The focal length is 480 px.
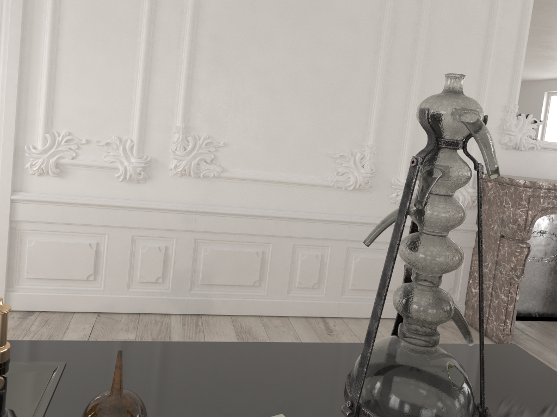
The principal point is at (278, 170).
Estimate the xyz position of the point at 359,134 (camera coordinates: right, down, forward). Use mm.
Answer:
(611, -271, 3640)

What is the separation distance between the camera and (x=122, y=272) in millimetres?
3364

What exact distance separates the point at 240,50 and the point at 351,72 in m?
0.84

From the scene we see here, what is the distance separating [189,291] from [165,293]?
16 cm

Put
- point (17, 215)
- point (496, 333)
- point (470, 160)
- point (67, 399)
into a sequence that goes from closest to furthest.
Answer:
1. point (67, 399)
2. point (17, 215)
3. point (496, 333)
4. point (470, 160)

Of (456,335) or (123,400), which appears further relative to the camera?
(456,335)

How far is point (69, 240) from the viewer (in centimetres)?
327

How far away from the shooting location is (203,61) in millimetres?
3337

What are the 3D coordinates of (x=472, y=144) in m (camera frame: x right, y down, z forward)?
(1.55, -0.20, 3.85)

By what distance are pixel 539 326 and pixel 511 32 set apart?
8.06 ft

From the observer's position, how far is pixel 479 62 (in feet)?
12.4

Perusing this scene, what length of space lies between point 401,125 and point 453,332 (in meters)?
1.66

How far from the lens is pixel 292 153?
3546 mm

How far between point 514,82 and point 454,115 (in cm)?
357

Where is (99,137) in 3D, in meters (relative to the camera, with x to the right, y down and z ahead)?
(-1.21, -0.22, 3.25)

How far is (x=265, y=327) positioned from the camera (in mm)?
3431

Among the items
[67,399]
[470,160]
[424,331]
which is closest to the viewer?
[424,331]

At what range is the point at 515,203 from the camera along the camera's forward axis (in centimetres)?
352

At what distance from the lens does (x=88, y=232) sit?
10.8 ft

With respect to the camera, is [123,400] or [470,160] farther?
[470,160]

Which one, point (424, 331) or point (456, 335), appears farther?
point (456, 335)

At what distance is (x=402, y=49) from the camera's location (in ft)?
11.9

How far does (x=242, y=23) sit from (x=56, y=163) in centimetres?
158
